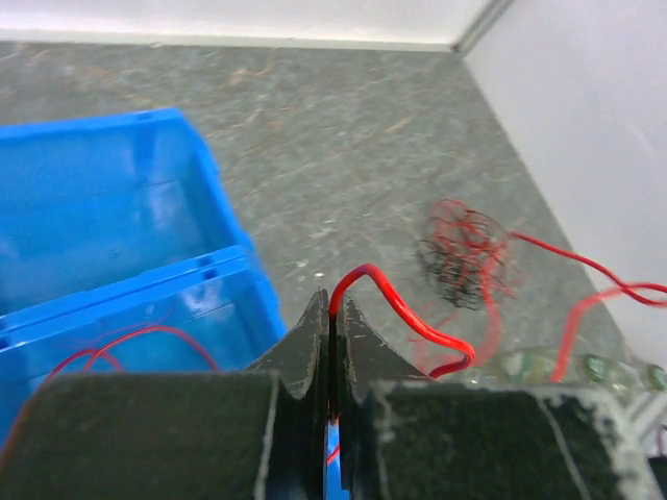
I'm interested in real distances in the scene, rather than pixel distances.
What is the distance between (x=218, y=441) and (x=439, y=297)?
21.38 inches

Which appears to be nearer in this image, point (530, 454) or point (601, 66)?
point (530, 454)

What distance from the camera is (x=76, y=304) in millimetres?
270

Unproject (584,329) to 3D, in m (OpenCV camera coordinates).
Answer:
(0.396, 0.128, 0.658)

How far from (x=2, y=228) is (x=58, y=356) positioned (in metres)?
0.142

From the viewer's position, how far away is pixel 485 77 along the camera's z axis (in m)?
0.834

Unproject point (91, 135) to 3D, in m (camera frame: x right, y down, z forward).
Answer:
(-0.203, -0.094, 0.330)

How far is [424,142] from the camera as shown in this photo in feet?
2.187

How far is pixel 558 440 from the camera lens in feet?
0.102

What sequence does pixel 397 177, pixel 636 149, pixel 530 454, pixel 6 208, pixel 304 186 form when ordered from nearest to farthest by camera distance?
pixel 530 454 → pixel 6 208 → pixel 304 186 → pixel 397 177 → pixel 636 149

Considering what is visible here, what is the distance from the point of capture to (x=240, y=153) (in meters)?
0.505

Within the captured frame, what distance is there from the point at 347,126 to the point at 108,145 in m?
0.344

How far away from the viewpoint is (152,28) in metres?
0.517

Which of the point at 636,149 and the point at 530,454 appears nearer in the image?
the point at 530,454

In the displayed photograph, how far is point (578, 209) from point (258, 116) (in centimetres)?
59.6

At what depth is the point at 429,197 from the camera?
0.621 meters

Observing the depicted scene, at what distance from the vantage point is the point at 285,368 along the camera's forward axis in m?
0.082
